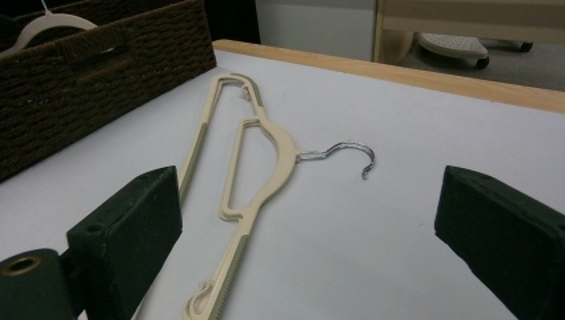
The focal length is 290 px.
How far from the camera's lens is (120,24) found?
0.388 metres

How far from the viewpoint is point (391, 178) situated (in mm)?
279

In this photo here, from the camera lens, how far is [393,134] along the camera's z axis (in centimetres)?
32.9

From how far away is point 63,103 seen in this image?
36.7 cm

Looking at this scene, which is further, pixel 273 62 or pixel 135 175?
pixel 273 62

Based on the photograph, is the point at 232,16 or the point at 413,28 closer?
the point at 413,28

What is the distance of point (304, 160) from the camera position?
31.4 centimetres

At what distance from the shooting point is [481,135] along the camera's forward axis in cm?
30.8

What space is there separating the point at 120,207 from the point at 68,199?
0.313 metres

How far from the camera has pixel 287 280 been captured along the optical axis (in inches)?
8.49

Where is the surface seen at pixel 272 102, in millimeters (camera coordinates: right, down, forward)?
(-13, -83, 417)

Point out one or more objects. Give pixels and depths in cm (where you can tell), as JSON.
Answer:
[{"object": "bench", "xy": [400, 220], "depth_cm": 24.2}, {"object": "basket", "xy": [100, 74], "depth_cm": 38.9}, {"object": "hanger", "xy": [257, 146]}]

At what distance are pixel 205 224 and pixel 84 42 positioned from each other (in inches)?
11.47

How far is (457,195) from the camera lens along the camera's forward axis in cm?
8.5

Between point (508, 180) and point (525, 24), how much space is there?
1210mm

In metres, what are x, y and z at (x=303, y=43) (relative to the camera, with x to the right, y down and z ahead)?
(0.122, -0.667, 1.659)

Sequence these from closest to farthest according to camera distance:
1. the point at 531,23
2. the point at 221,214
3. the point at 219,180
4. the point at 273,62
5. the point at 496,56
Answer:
the point at 221,214 < the point at 219,180 < the point at 273,62 < the point at 531,23 < the point at 496,56

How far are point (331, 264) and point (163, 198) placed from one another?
17.0 cm
